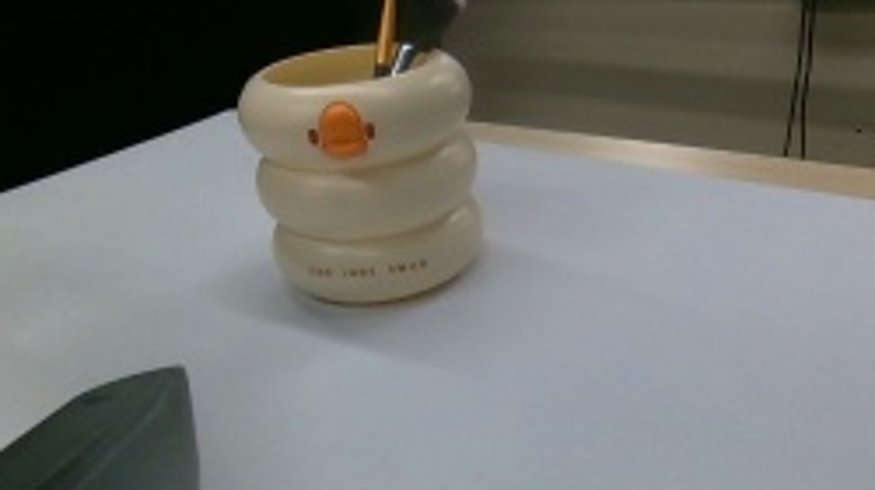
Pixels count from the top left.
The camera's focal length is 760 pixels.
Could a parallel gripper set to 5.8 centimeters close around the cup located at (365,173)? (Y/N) N
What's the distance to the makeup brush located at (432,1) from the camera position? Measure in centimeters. 33.7 centimeters
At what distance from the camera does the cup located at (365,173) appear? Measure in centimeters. 31.1 centimeters
